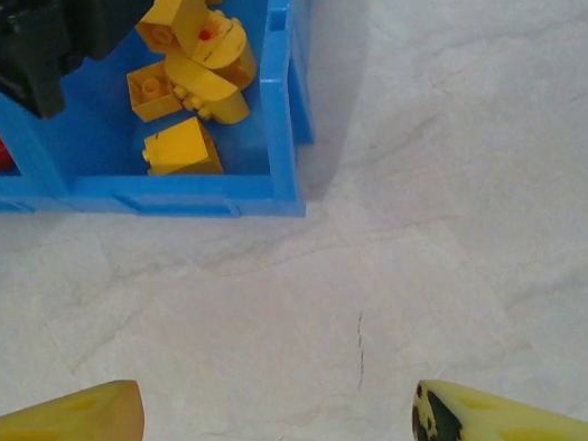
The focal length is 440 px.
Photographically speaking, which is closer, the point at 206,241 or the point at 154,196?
the point at 154,196

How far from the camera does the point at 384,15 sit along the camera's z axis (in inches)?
12.88

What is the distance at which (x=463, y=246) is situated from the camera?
10.56 inches

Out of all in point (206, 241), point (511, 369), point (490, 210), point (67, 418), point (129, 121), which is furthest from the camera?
point (129, 121)

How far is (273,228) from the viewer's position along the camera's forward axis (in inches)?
11.49

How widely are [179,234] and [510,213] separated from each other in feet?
0.694

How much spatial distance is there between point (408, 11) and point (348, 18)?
42 mm

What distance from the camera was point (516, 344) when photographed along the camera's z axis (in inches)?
9.74

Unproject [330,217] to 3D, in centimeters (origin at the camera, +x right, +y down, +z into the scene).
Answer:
(2.4, -0.2, 28.8)

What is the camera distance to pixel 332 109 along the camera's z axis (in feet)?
1.021

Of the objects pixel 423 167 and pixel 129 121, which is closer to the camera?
pixel 423 167

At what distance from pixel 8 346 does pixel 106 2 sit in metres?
0.256

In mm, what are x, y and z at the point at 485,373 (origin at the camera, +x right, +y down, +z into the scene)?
(106, 85, 246)

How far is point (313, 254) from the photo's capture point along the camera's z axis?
0.926 feet

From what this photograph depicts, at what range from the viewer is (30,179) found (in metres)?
0.249

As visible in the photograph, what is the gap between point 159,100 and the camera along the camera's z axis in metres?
0.308

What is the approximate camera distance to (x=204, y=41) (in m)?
0.301

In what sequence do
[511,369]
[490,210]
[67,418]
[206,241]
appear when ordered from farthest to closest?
[206,241] > [490,210] > [511,369] > [67,418]

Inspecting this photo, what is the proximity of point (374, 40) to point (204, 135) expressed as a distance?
14.1 centimetres

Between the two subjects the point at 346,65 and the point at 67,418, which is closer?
the point at 67,418

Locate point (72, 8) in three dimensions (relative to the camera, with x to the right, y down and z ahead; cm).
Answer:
(-8.3, -8.0, 16.3)

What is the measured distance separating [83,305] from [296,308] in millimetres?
151

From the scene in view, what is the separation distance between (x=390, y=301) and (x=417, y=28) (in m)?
0.194
